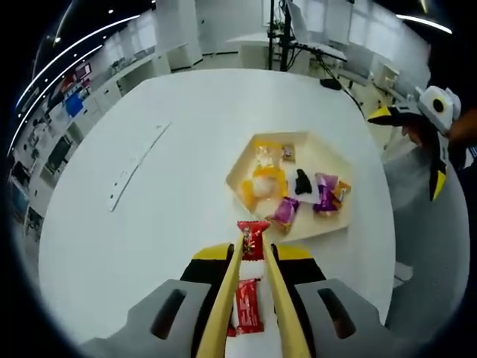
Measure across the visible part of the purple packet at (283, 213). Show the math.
Actual size ≈ 4.4 cm
Edges: (276, 224), (294, 199)
Size in the image = √((294 − 276)² + (224 − 199)²) = 31 px
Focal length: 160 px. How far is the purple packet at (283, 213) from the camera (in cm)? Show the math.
Distance = focal length × actual size / size in the image = 160 × 4.4 / 31 = 22.7 cm
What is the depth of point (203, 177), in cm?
28.1
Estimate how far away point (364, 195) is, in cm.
24.8
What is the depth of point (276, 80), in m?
0.524
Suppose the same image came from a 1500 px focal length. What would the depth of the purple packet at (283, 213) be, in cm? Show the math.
Distance = focal length × actual size / size in the image = 1500 × 4.4 / 31 = 212.9 cm
